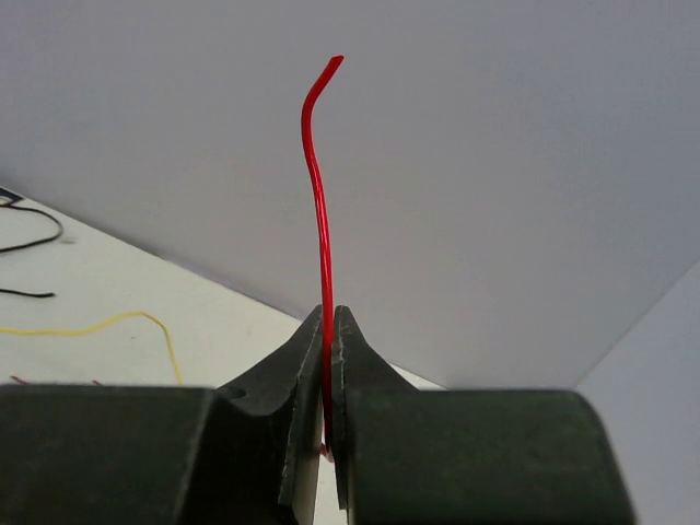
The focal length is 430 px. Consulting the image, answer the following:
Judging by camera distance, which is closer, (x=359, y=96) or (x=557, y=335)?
(x=359, y=96)

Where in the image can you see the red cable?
[318, 197]

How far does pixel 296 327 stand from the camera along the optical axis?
29.20 inches

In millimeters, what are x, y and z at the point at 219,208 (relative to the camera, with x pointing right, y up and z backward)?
(-209, 97, -684)

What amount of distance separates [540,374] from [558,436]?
680 millimetres

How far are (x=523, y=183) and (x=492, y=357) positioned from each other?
11.14 inches

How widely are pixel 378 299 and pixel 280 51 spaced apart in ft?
1.214

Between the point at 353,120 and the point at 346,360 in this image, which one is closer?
the point at 346,360

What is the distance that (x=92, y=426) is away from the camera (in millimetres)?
33

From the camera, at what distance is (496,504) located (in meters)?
0.030

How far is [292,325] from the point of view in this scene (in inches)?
29.30

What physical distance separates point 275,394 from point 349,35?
492 mm

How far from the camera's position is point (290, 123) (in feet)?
1.839

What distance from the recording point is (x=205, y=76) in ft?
1.853

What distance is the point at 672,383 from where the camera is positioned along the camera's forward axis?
43.3 centimetres

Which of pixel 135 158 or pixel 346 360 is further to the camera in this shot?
pixel 135 158

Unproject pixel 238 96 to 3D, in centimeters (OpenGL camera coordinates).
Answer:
(-14.8, 22.8, -56.5)

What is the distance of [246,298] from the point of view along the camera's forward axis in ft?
2.518
